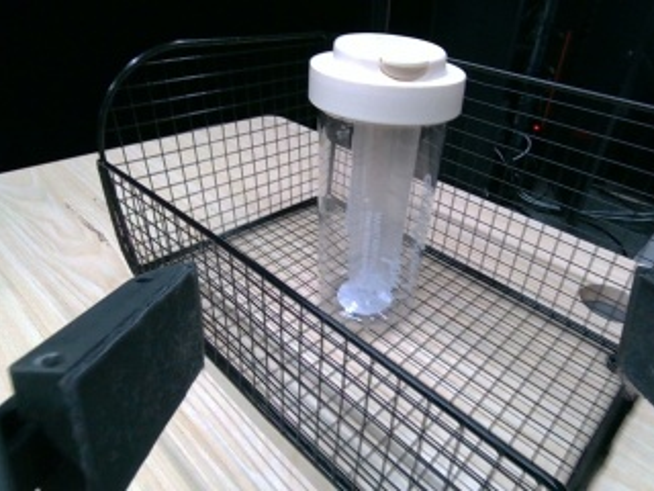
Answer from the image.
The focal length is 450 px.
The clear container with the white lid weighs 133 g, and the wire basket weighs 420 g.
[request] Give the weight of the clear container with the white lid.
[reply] The clear container with the white lid weighs 133 g.
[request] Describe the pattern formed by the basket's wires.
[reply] A grid of small squares
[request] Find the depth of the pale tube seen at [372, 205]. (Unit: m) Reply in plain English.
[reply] Roughly 0.248 m.
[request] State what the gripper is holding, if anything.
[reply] Nothing, it is empty
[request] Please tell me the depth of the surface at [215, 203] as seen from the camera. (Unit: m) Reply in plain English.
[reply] Maybe 0.465 m.
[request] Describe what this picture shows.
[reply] A clear container with a white lid stands in a black wire basket on a light wooden surface, with dark gripper fingers at the edges of the view.
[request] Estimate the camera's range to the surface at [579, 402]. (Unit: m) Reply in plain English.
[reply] Roughly 0.260 m.
